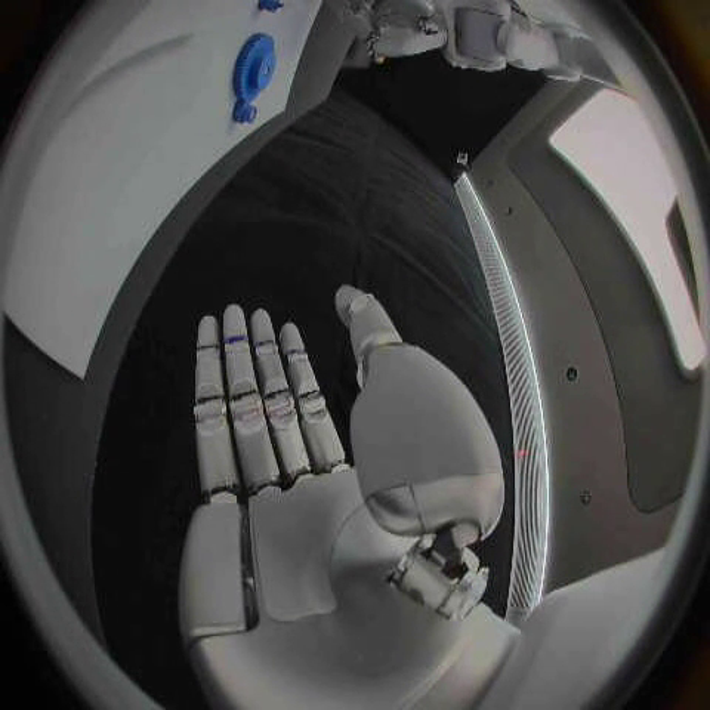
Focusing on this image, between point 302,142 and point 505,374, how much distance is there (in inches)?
79.75

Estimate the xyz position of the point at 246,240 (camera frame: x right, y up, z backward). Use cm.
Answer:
(-39.6, 35.1, -66.5)

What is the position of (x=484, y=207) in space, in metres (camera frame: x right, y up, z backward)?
(1.826, 1.587, -2.069)

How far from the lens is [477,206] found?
2074 mm

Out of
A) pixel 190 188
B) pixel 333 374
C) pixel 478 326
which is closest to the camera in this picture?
pixel 190 188

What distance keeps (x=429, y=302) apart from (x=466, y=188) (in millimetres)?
2373

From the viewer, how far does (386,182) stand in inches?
50.42

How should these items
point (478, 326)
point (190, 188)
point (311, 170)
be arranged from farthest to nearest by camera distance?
point (478, 326) → point (311, 170) → point (190, 188)

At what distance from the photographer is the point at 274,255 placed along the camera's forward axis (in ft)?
2.31

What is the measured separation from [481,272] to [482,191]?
4.459 ft

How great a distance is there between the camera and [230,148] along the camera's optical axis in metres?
0.17

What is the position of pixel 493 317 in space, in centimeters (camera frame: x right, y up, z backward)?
(129.5, 26.7, -152.0)

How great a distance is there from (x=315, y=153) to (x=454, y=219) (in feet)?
4.93

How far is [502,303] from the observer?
1533 mm

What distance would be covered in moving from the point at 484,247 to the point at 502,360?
1.09m

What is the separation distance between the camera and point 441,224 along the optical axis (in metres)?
1.52

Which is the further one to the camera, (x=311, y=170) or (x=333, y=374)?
(x=311, y=170)

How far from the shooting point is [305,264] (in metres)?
0.76

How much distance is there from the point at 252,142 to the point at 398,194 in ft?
4.59

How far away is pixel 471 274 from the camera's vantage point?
152.0 cm

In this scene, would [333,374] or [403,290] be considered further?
[403,290]

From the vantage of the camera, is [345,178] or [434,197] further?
[434,197]

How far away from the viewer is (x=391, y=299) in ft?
3.08
